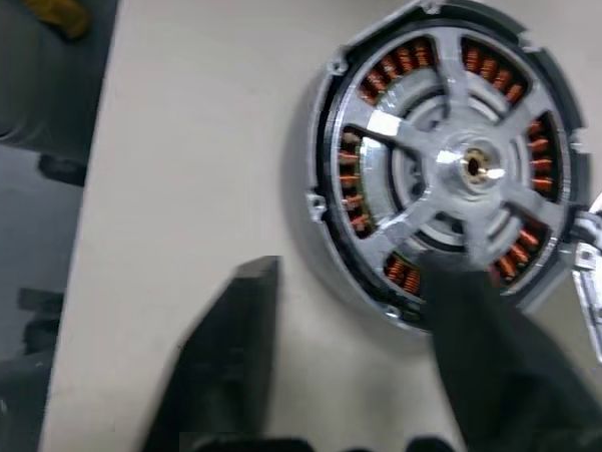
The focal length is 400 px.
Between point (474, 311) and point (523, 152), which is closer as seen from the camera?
point (474, 311)

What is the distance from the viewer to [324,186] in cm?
11.0

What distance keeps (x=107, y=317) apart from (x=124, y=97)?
0.196 feet

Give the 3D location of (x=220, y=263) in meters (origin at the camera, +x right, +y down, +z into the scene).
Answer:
(-0.023, 0.011, 0.115)

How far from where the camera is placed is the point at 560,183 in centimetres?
12.2

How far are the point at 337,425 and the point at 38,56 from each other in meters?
0.258

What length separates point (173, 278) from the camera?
0.362 feet

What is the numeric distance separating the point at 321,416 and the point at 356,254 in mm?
52

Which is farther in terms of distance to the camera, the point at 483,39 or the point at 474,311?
the point at 483,39

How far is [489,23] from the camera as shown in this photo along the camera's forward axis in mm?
120

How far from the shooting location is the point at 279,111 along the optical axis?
0.122 metres

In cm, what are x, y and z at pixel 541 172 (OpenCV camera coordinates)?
(7.7, -1.7, 12.5)

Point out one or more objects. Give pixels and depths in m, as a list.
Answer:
- round silvery motor housing (443, 172): 0.113 m

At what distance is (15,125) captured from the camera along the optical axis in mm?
239

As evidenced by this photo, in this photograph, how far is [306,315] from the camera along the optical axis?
12.1cm

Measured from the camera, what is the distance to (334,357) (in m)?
0.122

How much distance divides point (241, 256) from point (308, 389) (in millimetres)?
45
